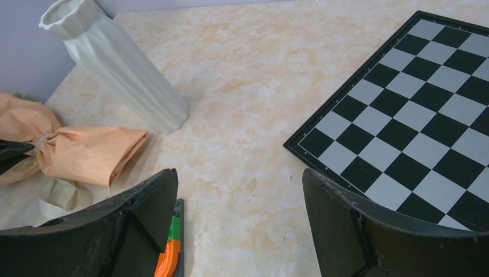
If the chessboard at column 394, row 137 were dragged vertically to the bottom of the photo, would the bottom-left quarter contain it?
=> no
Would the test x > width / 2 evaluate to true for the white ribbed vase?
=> no
